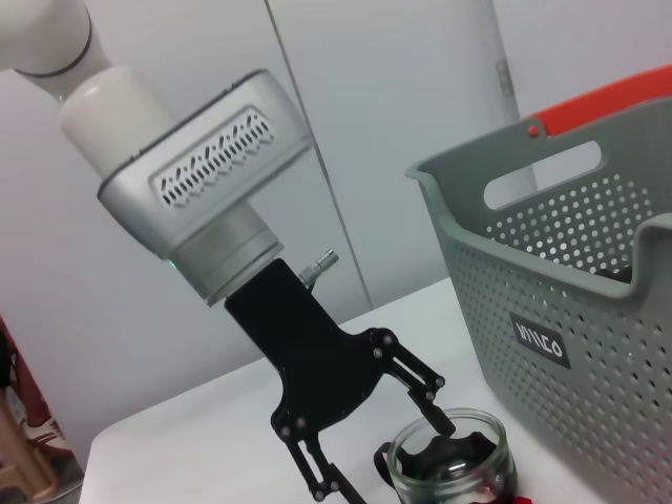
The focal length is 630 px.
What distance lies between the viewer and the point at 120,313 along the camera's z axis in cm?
74.9

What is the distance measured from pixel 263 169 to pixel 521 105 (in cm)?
50.6

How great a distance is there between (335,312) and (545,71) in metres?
0.374

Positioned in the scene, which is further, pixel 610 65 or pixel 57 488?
pixel 57 488

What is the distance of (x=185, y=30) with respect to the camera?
2.257 ft

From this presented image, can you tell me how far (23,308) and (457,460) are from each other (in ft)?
1.790

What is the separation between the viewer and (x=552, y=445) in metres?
0.412

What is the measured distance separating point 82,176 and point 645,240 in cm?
61.9

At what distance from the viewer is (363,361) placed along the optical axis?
0.379 metres

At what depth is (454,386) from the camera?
21.52 inches

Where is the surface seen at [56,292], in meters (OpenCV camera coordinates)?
(-0.324, 0.041, 0.728)

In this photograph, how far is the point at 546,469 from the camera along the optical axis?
16.28 inches

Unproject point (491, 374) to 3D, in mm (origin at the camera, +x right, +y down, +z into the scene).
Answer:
(113, 90, 482)

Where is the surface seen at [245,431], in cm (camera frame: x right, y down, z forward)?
(-9.1, 16.4, 59.9)

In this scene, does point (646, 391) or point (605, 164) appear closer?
point (646, 391)

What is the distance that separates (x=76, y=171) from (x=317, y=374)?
458 mm

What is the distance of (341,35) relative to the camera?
726 millimetres

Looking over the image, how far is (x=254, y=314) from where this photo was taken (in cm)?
36.6

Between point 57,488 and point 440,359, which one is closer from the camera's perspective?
point 440,359

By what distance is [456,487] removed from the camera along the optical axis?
351 mm

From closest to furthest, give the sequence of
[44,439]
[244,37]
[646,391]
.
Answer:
[646,391], [244,37], [44,439]

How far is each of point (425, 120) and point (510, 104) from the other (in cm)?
10.5

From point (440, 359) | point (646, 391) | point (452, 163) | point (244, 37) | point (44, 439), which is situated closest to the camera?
point (646, 391)
